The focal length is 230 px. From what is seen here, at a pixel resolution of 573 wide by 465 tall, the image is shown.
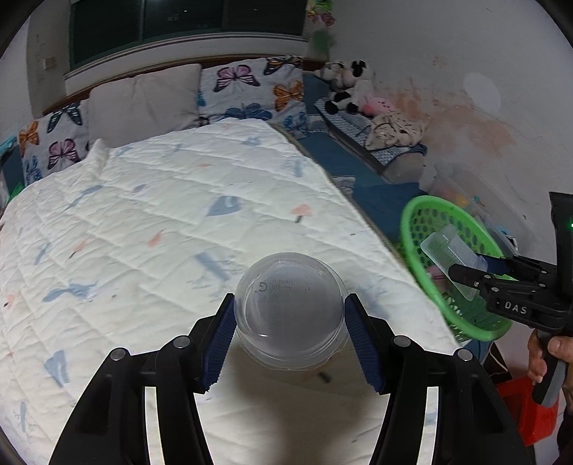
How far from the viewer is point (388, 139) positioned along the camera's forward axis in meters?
0.852

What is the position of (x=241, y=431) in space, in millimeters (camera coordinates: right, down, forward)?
(-34, 147, 119)

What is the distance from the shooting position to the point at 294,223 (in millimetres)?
272

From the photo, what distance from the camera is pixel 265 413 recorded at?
0.432 ft

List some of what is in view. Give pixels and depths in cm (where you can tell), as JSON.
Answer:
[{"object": "round clear plastic cup", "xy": [289, 309]}, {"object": "blue mat", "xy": [368, 181], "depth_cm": 93.4}, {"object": "basket", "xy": [412, 221]}, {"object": "box", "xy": [448, 253], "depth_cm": 19.4}, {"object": "white quilted bed", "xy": [150, 225], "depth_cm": 24.7}]

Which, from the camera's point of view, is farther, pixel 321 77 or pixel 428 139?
pixel 321 77

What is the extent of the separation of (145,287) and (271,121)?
105.2 cm

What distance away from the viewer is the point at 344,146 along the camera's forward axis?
3.828 feet

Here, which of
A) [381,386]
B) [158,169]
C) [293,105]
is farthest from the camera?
[293,105]

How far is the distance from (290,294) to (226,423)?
11.7cm

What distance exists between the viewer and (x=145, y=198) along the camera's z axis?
281 millimetres

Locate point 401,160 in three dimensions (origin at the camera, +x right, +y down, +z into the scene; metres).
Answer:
(0.492, -0.315, 0.866)

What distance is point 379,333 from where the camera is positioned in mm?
79

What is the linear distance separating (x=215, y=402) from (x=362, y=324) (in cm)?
13.4

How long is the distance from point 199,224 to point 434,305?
0.935 ft

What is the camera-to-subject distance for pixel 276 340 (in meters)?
0.120

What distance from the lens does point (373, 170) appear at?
1.017 m

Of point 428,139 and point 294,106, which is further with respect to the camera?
point 294,106
